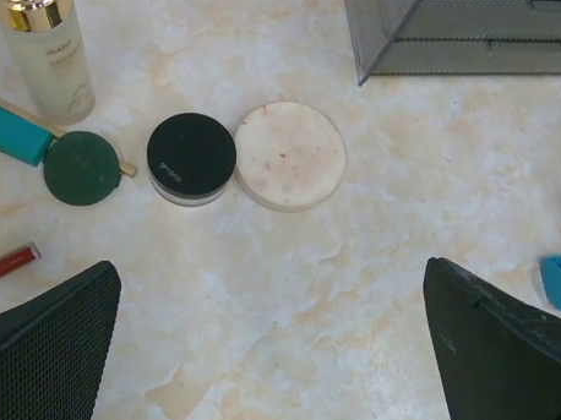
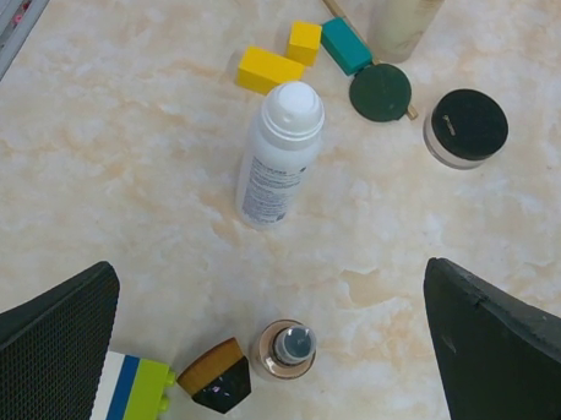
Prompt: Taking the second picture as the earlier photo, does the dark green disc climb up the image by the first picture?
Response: no

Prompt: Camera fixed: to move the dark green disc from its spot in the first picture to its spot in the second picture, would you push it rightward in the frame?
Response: yes

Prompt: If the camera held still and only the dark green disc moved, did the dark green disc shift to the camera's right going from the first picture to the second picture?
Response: yes

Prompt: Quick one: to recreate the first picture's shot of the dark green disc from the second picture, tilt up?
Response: yes

